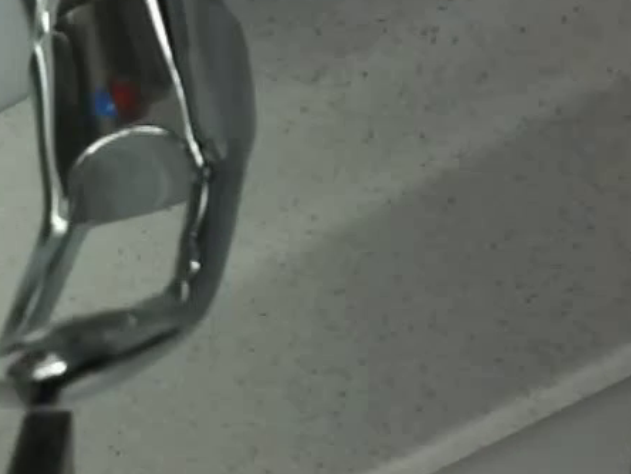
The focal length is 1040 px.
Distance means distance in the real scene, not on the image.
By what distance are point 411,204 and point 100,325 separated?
0.810ft

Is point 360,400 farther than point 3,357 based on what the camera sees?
Yes

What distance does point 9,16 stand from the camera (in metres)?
0.27

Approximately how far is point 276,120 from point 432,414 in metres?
0.10

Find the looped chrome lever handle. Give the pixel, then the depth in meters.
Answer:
[93,345], 0.127 meters

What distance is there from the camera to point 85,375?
0.13 meters

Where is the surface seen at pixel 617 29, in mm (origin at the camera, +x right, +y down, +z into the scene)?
(96, -67, 365)

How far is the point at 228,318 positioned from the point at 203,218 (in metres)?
0.19

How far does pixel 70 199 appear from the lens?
19.1 cm

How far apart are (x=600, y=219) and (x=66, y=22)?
0.19 meters

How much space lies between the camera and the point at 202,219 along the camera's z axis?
169 millimetres

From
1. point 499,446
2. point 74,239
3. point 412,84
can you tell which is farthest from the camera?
point 412,84

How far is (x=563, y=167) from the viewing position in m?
0.36

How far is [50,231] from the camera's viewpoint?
0.607 ft

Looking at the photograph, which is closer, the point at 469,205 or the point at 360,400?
the point at 360,400

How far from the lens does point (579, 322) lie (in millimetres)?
316

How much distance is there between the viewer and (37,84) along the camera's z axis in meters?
0.21

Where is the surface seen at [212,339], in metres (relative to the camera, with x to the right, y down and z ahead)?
(-0.036, 0.035, 0.356)
